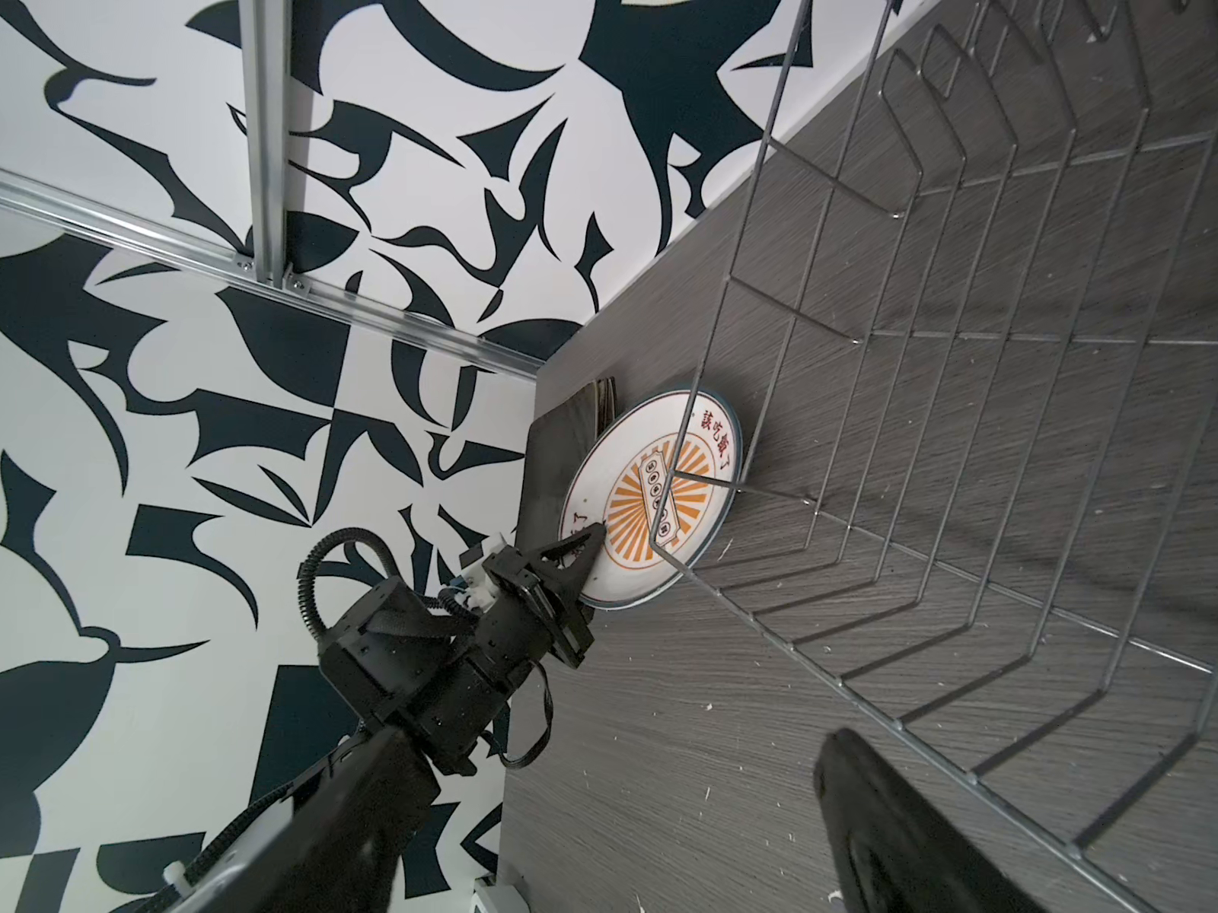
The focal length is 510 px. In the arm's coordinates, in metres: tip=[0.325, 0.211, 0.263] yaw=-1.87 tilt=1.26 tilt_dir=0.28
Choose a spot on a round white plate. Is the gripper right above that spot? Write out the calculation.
Round white plate: pixel (616, 486)
Going straight down, the gripper lands at: (1127, 737)
Offset right in the image ≈ -0.298 m
Offset up in the image ≈ 0.203 m
Image right, in the arm's axes = (cos(yaw), sin(yaw)) = (cos(-1.87), sin(-1.87)) = (-0.295, -0.956)
Image up, in the arm's axes = (-sin(yaw), cos(yaw)) = (0.956, -0.295)
Move = offset right × image right + offset up × image up = -0.298 × (-0.295, -0.956) + 0.203 × (0.956, -0.295) = (0.282, 0.225) m
Goal = tip + move = (0.325, 0.211) + (0.282, 0.225) = (0.607, 0.436) m
Distance to move = √(0.282² + 0.225²) = 0.361 m
Lined up (within 0.02 m)? 0.361 ≥ 0.02, so no
